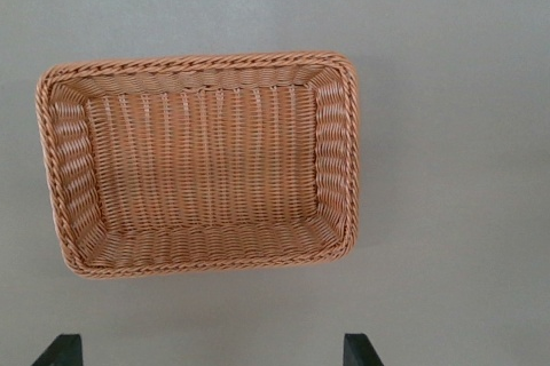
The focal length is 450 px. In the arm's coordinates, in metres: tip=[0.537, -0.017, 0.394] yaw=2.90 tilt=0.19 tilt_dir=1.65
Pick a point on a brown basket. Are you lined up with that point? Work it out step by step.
Brown basket: at (194, 162)
Where the gripper would land: (213, 143)
Gap right in the image ≈ -0.024 m
Gap up in the image ≈ -0.023 m
Image right, in the arm's axes = (cos(yaw), sin(yaw)) = (cos(2.90), sin(2.90)) = (-0.971, 0.239)
Image up, in the arm's axes = (-sin(yaw), cos(yaw)) = (-0.239, -0.971)
Move = gap right × image right + gap up × image up = -0.024 × (-0.971, 0.239) + (-0.023) × (-0.239, -0.971) = (0.029, 0.017) m
Target = tip + move = (0.537, -0.017) + (0.029, 0.017) = (0.566, 0.000) m
Distance to move = √(0.029² + 0.017²) = 0.034 m
Lined up (within 0.02 m)? 0.034 ≥ 0.02, so no
